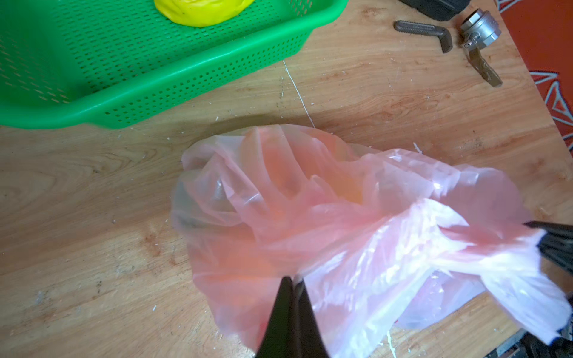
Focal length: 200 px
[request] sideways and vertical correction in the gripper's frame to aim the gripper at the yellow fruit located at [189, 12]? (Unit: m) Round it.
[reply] 0.13 m to the left / 0.14 m up
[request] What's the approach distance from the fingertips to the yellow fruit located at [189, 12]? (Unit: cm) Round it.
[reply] 26 cm
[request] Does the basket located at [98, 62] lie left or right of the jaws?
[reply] Left
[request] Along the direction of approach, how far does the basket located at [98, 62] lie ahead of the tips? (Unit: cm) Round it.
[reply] 22 cm
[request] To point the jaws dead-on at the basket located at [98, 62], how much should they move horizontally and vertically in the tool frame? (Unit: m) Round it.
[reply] 0.24 m to the left / 0.09 m up
